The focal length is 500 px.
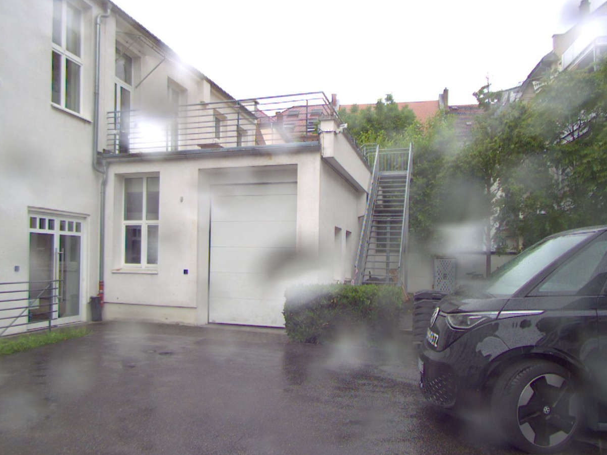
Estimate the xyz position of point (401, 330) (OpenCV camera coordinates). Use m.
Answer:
(1.99, 2.05, 10.36)

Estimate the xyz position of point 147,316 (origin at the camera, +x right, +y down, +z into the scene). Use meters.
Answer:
(-3.87, 2.13, 11.89)

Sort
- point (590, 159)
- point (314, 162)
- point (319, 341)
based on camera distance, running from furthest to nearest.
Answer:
point (590, 159) > point (314, 162) > point (319, 341)

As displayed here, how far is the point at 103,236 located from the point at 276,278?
456cm

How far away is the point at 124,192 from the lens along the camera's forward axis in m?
13.0

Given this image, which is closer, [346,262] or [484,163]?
[346,262]

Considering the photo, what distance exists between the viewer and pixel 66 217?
1146 cm

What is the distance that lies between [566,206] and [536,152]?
193 cm

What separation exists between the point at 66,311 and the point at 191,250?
3.71 metres

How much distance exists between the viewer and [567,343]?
413 cm

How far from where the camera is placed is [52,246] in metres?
10.9

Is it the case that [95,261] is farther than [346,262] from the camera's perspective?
No

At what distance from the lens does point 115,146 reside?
12511 mm

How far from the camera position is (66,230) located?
1142 centimetres

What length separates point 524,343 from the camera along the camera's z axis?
13.5 feet

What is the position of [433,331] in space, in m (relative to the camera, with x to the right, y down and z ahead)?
(1.24, 0.97, 4.87)

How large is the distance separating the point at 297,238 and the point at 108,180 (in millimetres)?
5152

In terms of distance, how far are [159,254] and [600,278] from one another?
9595mm

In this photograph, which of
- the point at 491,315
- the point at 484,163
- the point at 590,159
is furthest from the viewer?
the point at 484,163

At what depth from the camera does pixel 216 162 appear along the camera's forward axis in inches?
456

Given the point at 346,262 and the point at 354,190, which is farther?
the point at 354,190

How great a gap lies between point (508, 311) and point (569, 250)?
2.29 ft

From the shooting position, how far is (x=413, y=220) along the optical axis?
68.4 feet
